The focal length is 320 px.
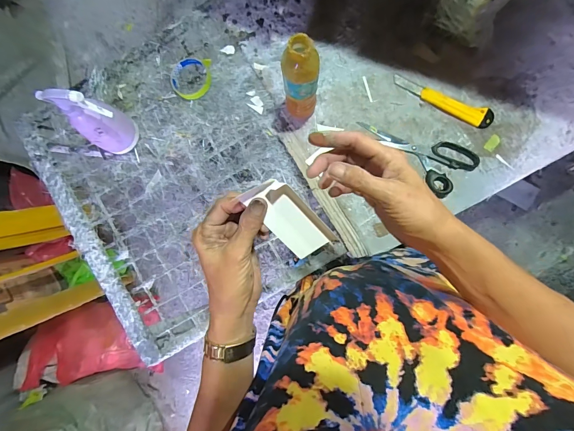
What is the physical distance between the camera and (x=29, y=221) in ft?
4.445

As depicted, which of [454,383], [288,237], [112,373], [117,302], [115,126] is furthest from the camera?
[112,373]

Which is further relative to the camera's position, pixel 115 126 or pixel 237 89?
pixel 237 89

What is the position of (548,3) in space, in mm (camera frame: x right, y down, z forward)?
(496, -402, 603)

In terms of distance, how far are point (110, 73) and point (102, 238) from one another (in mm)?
357

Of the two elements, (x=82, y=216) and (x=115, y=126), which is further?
(x=82, y=216)

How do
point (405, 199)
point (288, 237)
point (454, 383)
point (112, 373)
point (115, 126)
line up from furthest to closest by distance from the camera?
point (112, 373) → point (115, 126) → point (288, 237) → point (405, 199) → point (454, 383)

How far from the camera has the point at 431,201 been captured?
0.949ft

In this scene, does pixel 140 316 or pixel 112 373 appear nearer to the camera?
pixel 140 316

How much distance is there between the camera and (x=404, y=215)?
0.287m

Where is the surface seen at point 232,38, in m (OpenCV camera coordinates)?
(-0.115, -0.373, 0.671)

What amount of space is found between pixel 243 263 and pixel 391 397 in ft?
0.539

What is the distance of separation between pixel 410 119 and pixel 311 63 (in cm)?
27.2

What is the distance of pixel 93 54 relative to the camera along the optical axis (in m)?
1.513

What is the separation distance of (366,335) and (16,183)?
1558 millimetres

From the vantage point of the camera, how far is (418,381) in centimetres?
23.2

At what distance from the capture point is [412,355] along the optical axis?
0.841 feet

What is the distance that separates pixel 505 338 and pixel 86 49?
1.902 meters

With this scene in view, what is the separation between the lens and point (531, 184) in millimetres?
1248

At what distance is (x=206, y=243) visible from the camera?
0.314 metres

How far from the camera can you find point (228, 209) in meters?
0.315

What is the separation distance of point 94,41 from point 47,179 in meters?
1.191

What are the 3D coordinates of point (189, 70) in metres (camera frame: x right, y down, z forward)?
(-0.208, -0.309, 0.678)
